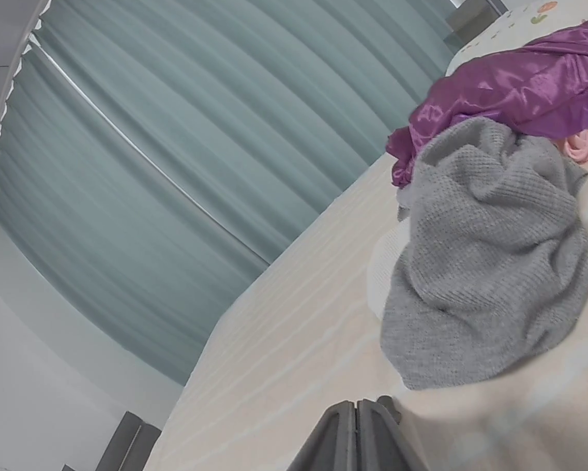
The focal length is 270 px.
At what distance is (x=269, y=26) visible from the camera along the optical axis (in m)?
1.17

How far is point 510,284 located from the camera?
0.350 feet

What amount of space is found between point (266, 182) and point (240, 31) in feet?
2.58

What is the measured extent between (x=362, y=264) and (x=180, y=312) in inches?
71.75

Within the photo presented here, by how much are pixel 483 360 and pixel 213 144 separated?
150.8 centimetres

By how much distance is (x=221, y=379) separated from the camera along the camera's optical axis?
0.59 metres

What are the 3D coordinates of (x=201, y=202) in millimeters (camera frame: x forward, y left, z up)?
(1532, 529, 190)

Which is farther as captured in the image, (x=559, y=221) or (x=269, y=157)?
(x=269, y=157)

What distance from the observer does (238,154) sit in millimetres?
1412

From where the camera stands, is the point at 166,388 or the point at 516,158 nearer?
the point at 516,158

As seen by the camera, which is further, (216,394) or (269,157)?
(269,157)

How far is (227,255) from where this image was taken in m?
1.62

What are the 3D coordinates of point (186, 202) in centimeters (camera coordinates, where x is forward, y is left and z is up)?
(155.4, 62.8, 19.8)

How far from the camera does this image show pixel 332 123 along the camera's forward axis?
1.29m

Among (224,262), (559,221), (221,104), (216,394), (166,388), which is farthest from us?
(166,388)

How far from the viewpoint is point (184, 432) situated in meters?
0.54

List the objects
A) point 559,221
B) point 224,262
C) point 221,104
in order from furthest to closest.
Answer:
1. point 224,262
2. point 221,104
3. point 559,221

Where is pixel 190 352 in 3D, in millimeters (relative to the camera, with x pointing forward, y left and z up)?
(2053, 884, -928)

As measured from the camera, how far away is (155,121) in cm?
140.6

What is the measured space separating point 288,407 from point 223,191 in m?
1.34

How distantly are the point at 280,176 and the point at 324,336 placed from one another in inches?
45.84

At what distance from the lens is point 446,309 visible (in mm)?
151

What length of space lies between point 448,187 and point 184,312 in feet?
6.67
